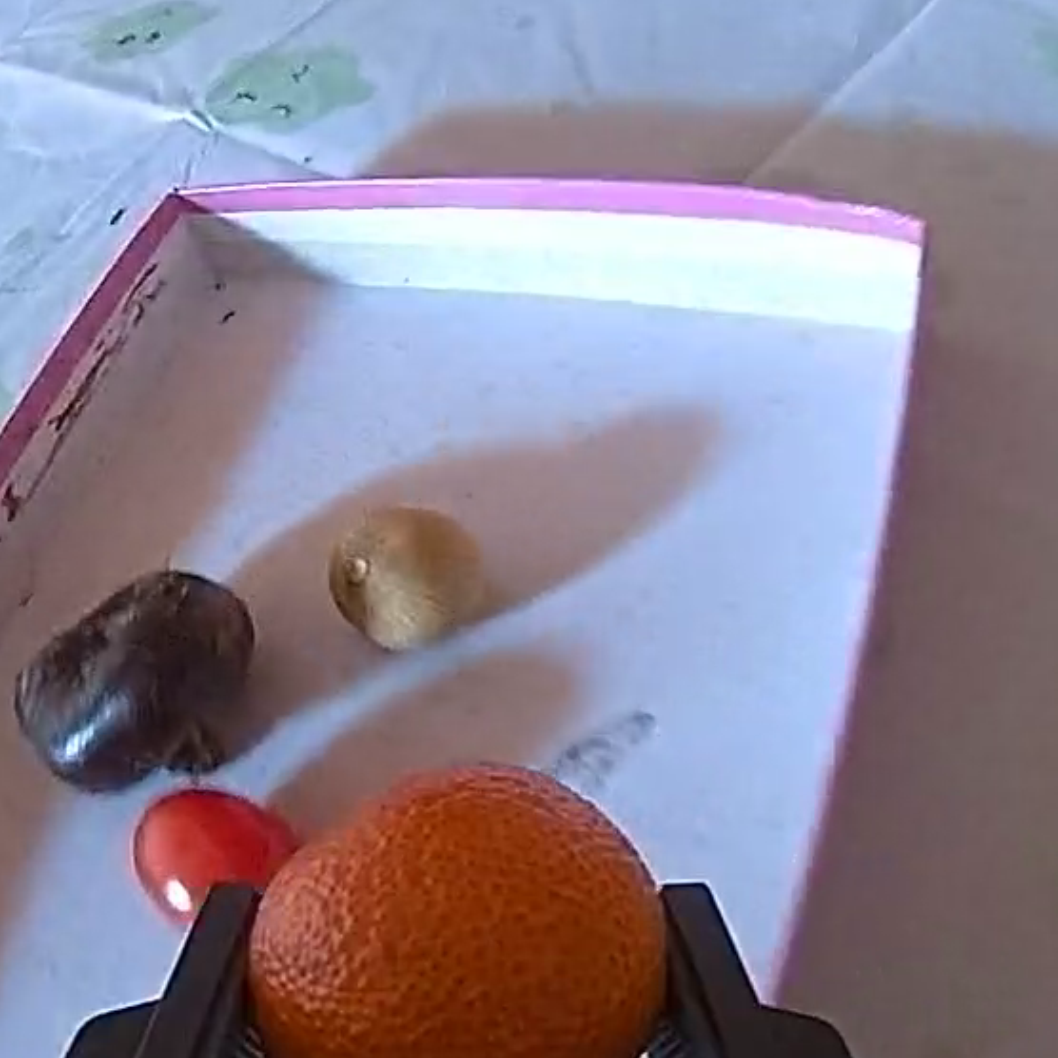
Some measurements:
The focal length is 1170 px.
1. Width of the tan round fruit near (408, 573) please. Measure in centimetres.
Probably around 2.7 centimetres.
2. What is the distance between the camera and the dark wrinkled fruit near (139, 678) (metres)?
Roughly 0.199 metres from the viewpoint.
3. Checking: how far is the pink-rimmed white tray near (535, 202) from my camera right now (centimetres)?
I'd estimate 24.3 centimetres.
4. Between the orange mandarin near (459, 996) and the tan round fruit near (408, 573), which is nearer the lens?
Pretty sure it's the orange mandarin.
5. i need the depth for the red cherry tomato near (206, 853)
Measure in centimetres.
I'd say 18.7 centimetres.
